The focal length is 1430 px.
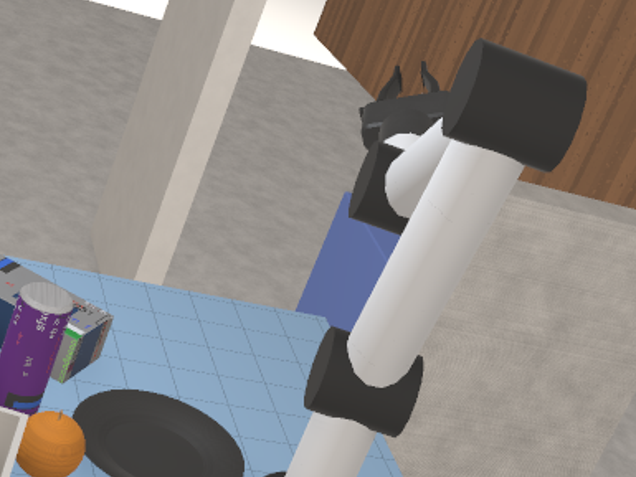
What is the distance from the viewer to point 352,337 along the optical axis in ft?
4.31

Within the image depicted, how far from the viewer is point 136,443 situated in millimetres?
1453

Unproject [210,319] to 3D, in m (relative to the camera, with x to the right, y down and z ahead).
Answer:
(-0.131, 0.099, 1.750)

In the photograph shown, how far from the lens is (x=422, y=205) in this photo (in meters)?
1.21

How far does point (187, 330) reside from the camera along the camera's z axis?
5.591ft

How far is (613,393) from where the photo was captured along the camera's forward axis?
2781mm

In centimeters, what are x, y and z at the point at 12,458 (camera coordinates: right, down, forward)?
(-26.4, 19.0, 123.8)

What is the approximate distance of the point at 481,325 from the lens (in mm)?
2614

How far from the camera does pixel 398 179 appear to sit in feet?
4.43

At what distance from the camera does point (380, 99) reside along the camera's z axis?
160.2 centimetres

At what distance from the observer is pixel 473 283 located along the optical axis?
2560 millimetres
